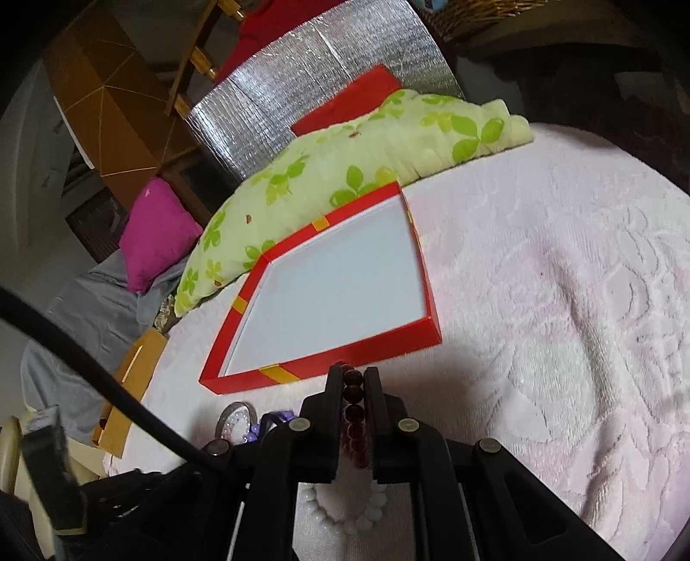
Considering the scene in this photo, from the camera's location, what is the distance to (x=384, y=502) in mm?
122

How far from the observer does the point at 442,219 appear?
11.18 inches

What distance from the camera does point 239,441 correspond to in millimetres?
215

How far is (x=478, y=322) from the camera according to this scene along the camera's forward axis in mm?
176

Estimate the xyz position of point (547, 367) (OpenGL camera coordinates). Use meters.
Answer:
(0.120, -0.039, -0.125)

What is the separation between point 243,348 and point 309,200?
272 millimetres

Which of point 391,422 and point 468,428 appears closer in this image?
point 391,422

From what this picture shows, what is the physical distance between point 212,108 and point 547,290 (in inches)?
48.26

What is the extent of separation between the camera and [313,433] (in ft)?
0.240

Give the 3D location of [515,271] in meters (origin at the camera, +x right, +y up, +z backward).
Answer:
(0.136, 0.027, -0.186)

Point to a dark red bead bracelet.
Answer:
(352, 388)

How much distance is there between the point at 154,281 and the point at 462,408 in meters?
1.025

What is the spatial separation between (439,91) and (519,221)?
31.17 inches

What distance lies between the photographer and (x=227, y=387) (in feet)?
0.857

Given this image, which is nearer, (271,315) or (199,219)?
(271,315)

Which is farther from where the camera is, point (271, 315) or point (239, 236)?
point (239, 236)

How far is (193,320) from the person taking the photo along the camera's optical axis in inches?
21.78

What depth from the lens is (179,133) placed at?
831 millimetres
